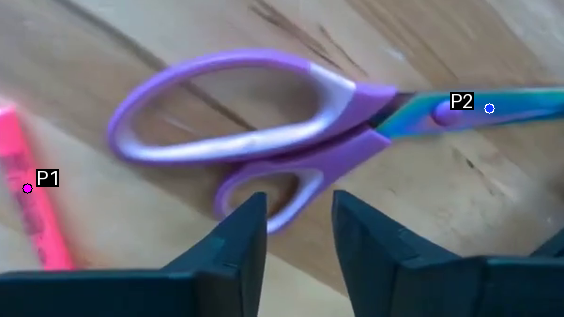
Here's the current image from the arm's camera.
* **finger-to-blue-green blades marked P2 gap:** 8.5 centimetres.
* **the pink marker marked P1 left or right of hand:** Left.
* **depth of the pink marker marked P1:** 12.4 centimetres.
